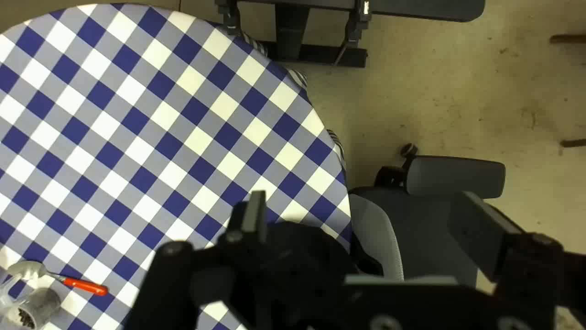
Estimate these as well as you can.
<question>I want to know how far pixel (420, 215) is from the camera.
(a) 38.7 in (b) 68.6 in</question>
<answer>(a) 38.7 in</answer>
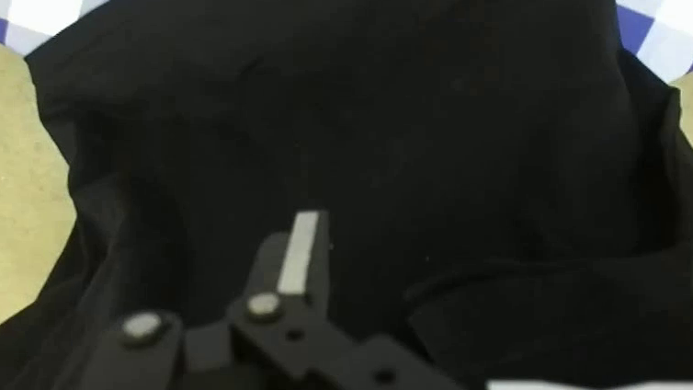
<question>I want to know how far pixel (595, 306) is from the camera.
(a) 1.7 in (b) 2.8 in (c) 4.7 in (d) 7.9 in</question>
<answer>(d) 7.9 in</answer>
